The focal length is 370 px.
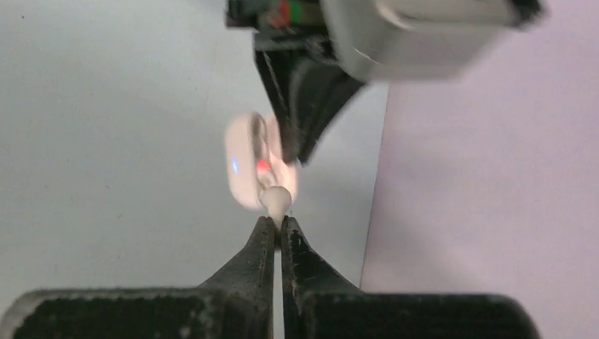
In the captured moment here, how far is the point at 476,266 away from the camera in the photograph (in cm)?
57.5

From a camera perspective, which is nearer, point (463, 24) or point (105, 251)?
point (463, 24)

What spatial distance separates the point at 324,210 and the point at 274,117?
0.421 m

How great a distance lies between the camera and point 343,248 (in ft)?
2.225

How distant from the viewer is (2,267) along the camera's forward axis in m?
0.349

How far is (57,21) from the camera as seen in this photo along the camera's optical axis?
40.3 cm

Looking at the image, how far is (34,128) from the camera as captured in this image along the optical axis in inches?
14.91

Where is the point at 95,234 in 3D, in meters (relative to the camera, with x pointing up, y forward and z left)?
(-0.075, 0.408, 0.237)

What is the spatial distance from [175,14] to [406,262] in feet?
1.796

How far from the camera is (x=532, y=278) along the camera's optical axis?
518 mm

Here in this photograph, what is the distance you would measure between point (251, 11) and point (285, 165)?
10.0cm

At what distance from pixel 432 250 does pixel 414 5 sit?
1.991ft

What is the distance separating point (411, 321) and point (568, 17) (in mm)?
750

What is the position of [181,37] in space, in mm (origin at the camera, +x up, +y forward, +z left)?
(181, 501, 164)

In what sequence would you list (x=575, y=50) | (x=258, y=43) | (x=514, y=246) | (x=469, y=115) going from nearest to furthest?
(x=258, y=43) < (x=514, y=246) < (x=575, y=50) < (x=469, y=115)

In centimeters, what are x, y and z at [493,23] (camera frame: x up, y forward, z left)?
(3.7, 9.6, -4.9)

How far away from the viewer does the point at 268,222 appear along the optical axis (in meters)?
0.133

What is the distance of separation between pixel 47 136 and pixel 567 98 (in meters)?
0.702

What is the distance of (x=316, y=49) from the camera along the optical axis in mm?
151

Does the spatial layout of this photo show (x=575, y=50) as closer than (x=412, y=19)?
No

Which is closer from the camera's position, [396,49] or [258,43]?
[396,49]

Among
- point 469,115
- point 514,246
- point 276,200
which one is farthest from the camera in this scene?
point 469,115

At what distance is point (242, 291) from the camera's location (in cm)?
7.5
